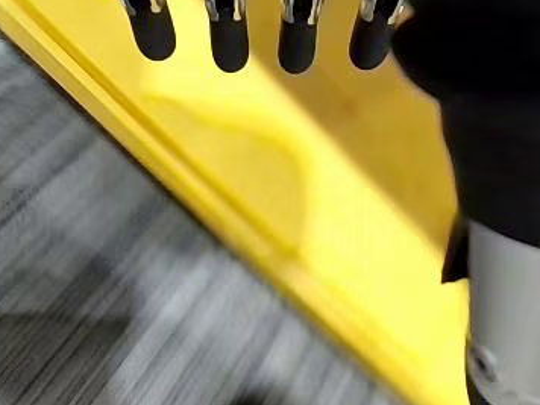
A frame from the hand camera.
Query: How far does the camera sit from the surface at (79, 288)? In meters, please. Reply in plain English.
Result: Seen from the camera, the surface at (79, 288) lies at a depth of 0.572 meters.
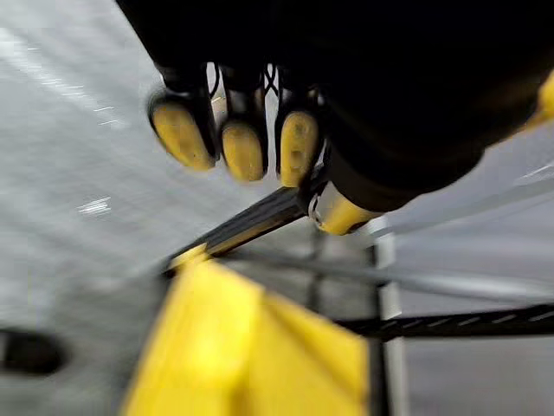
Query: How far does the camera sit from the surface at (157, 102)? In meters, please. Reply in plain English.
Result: Seen from the camera, the surface at (157, 102) lies at a depth of 0.089 meters.
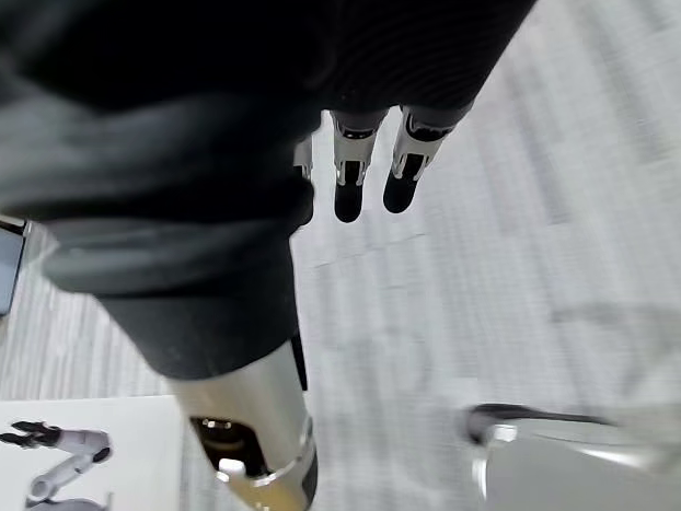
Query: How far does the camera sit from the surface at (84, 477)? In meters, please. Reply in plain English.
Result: Seen from the camera, the surface at (84, 477) lies at a depth of 0.531 meters.
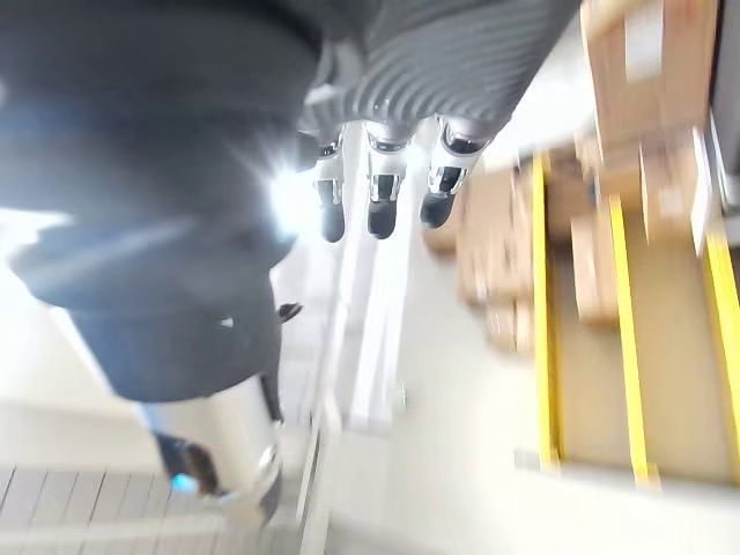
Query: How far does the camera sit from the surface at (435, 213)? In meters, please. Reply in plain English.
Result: Seen from the camera, the surface at (435, 213) lies at a depth of 0.202 meters.
